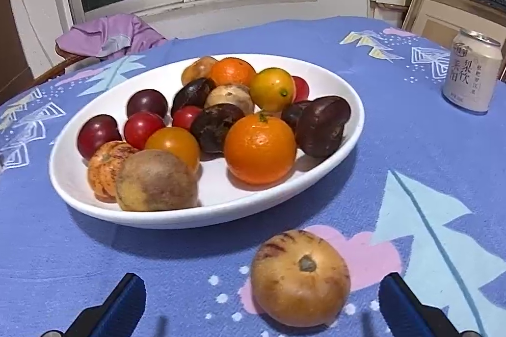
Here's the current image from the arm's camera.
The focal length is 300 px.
the yellow fruit at pixel (272, 89) how wide 35 millimeters.
The white plate at pixel (226, 206) or the yellow fruit at pixel (272, 89): which one is farther away from the camera? The yellow fruit.
I'd like the distance from the camera to the white drink can at pixel (474, 60). 241 millimeters.
Estimate, in the real 3D scene, the distance from the white plate at pixel (226, 206) to the white drink can at pixel (474, 60). 306 millimeters.
